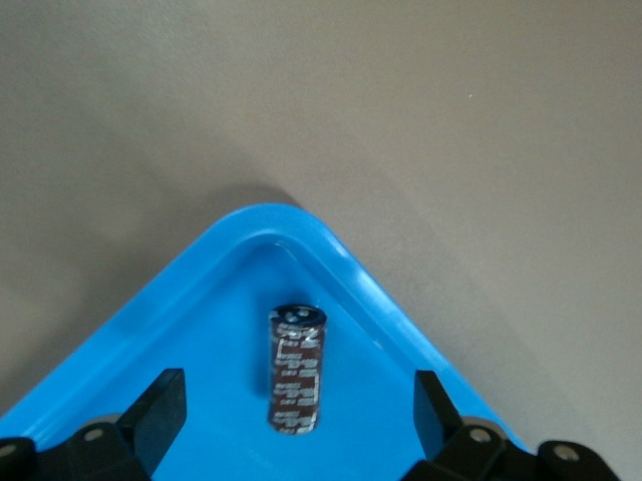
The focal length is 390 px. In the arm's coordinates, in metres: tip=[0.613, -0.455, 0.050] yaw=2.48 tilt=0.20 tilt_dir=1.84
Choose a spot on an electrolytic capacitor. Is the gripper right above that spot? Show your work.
Electrolytic capacitor: at (297, 326)
Going straight down, the gripper lands at: (294, 362)
Gap right in the image ≈ 0.002 m
Gap up in the image ≈ 0.018 m
Image right, in the arm's axes = (cos(yaw), sin(yaw)) = (cos(2.48), sin(2.48)) = (-0.789, 0.614)
Image up, in the arm's axes = (-sin(yaw), cos(yaw)) = (-0.614, -0.789)
Move = gap right · image right + gap up · image up = 0.002 · (-0.789, 0.614) + 0.018 · (-0.614, -0.789) = (-0.013, -0.013) m
New position = tip + move = (0.613, -0.455) + (-0.013, -0.013) = (0.600, -0.468) m
Length of the move = √((-0.013)² + (-0.013)²) = 0.018 m
Lined up (within 0.02 m)? 0.018 < 0.02, so yes
